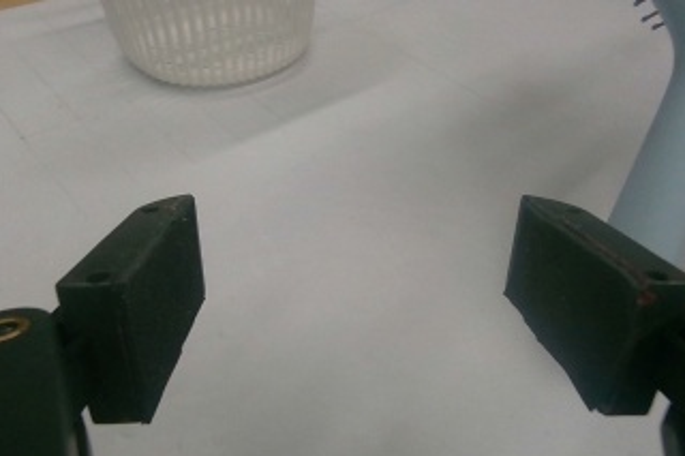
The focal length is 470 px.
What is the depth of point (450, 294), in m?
0.204
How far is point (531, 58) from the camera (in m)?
0.348
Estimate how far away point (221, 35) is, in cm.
25.6
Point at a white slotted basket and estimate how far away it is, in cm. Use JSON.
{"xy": [195, 41], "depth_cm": 25.8}
